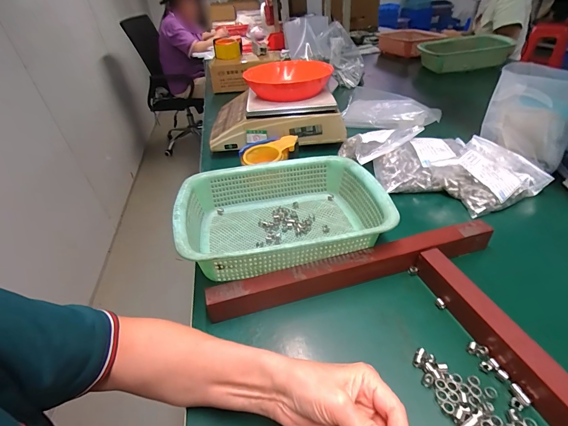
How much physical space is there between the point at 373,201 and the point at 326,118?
0.317 meters

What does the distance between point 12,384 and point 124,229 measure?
1916 mm

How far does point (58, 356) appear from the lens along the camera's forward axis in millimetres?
247

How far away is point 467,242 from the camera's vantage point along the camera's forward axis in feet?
1.417

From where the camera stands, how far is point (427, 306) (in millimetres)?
385

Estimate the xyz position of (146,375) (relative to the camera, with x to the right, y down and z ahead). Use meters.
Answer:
(-0.134, 0.158, 0.295)

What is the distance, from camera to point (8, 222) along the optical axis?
2.092m

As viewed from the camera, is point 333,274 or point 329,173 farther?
point 329,173

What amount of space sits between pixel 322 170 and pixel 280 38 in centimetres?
148.2

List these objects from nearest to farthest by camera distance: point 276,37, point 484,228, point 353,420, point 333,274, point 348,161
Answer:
point 353,420 → point 333,274 → point 484,228 → point 348,161 → point 276,37

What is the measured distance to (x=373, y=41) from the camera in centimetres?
168.9

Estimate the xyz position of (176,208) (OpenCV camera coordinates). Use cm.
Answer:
(-14.9, -0.6, 42.4)

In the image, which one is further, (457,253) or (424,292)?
(457,253)

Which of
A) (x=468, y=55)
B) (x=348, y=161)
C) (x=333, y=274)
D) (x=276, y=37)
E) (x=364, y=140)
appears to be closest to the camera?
(x=333, y=274)

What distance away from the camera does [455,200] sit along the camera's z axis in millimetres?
563

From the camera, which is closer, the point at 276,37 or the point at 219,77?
the point at 219,77

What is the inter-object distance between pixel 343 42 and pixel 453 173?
81.6 centimetres

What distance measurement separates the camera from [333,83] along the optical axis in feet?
4.265

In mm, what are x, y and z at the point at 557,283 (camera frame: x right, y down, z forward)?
(386, 99, 439)

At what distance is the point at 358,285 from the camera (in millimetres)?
416

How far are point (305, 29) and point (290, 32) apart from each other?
0.333ft

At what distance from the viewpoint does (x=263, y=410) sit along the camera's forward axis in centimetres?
26.2

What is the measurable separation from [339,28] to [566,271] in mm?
993
